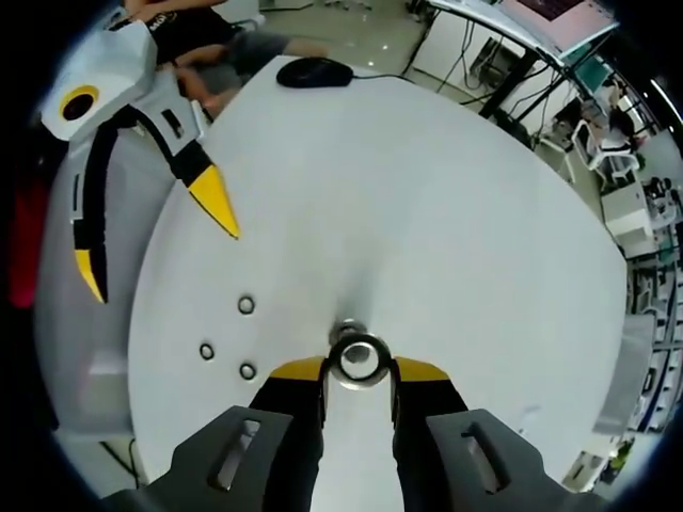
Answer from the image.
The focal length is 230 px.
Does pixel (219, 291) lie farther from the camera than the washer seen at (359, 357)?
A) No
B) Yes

B

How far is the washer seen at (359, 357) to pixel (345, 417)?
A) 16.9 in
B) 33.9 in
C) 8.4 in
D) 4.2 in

D

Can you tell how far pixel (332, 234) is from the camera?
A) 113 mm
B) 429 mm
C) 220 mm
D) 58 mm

C

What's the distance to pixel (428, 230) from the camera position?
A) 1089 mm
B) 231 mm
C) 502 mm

B

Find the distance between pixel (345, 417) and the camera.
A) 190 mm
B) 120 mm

A

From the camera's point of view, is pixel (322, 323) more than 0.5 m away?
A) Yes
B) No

B

